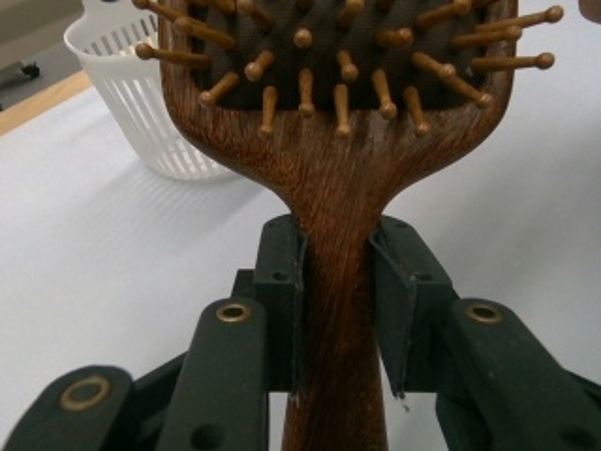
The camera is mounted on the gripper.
| real distance the surface at (136, 218) to the surface at (538, 87) (cm) | 29.2 |
| measured distance the surface at (310, 423) to the surface at (498, 228) (cm) | 17.3 |
| est. distance the surface at (489, 143) to the surface at (162, 232) (cm) | 21.2 |
| measured depth of the surface at (498, 228) (cm) | 21.6 |
| deeper of the surface at (136, 218) and the surface at (213, 66) | surface at (136, 218) |
| the surface at (489, 143) camera range (cm) | 26.0 |
